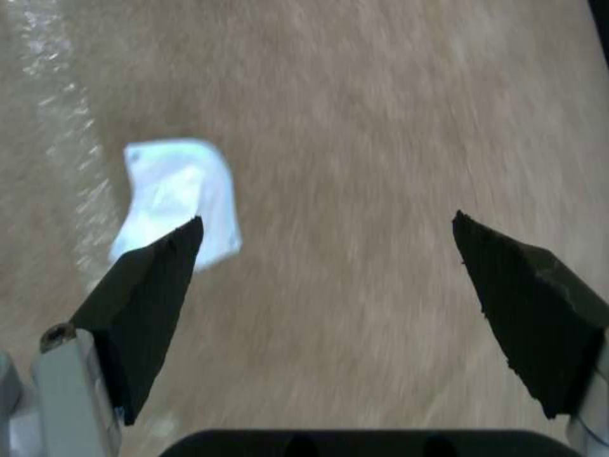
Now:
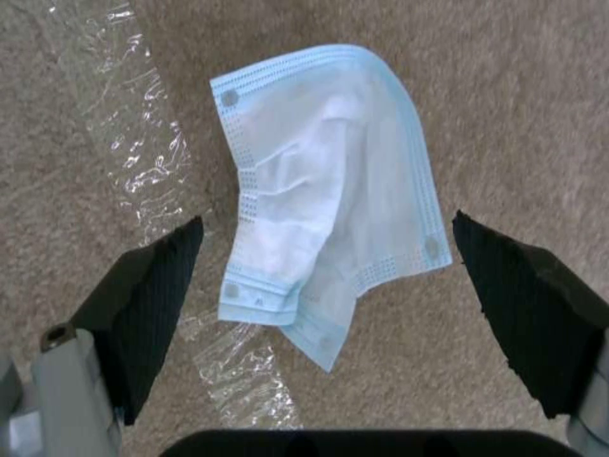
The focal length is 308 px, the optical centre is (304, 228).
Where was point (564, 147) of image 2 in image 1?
[359, 224]
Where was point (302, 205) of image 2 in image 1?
[172, 213]
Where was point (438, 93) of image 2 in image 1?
[275, 180]
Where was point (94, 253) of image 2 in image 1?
[41, 233]
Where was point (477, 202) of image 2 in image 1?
[300, 247]
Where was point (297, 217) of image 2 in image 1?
[169, 218]
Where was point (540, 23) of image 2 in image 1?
[340, 154]
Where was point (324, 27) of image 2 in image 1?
[205, 135]
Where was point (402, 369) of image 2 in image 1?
[245, 347]
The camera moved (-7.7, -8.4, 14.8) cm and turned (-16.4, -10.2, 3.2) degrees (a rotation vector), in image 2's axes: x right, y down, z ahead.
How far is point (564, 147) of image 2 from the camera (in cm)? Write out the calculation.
Same point in image 1: (359, 224)
Lens distortion: small, but non-square pixels can throw off triangulation
Depth by eye ≈ 27.8 cm
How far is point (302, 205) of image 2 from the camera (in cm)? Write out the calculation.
Same point in image 1: (172, 213)
Lens distortion: small
With the camera's turn undone = (172, 213) rotated by (16.4, 10.2, -3.2) degrees = (225, 130)
Shift in x = 225 − 302 = -77 px
Pixels from centre = 225 − 304 = -79 px
Depth = (focal length × move right − pixels from centre × move ahead) ÷ shift = (308 × (-7.7) − (-79) × 14.8) ÷ (-77) = (-2371.6 − (-1169.2)) ÷ (-77) = -1202.4 ÷ (-77) = 15.6 cm
